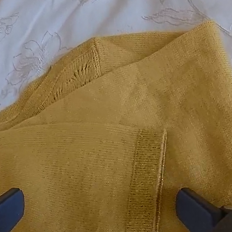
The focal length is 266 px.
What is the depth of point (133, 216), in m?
0.149
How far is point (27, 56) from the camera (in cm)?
24.6
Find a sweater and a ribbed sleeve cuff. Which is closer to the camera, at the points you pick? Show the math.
Sweater: pixel (80, 154), depth: about 17.5 cm
Ribbed sleeve cuff: pixel (146, 200), depth: about 14.8 cm
Depths: 14.8 < 17.5
Closer to the camera: ribbed sleeve cuff
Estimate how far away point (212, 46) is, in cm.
15.3
